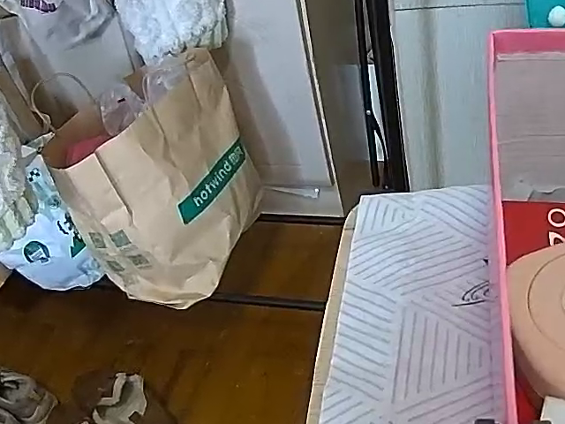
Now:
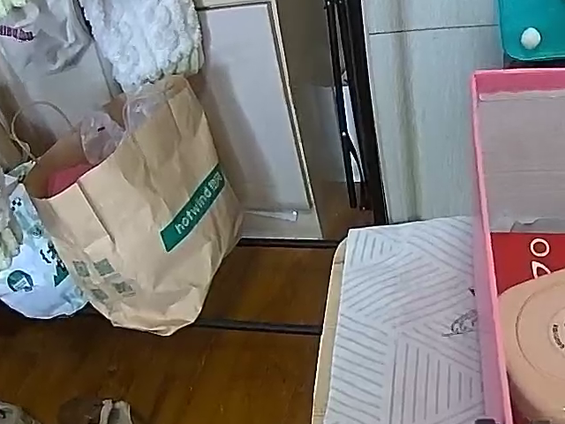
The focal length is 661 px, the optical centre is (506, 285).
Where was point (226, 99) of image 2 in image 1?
[249, 73]
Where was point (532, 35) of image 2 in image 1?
[560, 14]
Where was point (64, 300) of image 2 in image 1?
[81, 272]
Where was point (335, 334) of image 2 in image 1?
[340, 301]
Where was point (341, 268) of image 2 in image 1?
[351, 234]
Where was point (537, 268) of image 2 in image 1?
[553, 237]
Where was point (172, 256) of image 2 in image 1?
[190, 229]
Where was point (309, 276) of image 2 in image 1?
[329, 254]
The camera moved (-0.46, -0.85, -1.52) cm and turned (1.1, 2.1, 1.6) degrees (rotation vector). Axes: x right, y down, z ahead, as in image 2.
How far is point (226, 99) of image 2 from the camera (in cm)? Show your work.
In image 1: (249, 73)
Lens distortion: too large to triangulate
Estimated depth ≈ 111.0 cm
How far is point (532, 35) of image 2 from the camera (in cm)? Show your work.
In image 1: (560, 14)
Lens distortion: too large to triangulate
Estimated depth ≈ 78.9 cm
